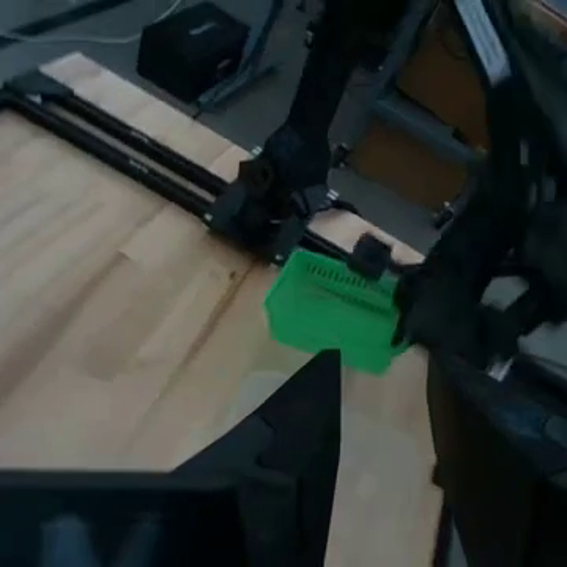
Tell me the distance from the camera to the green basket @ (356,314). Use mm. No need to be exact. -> Close to 550 millimeters.
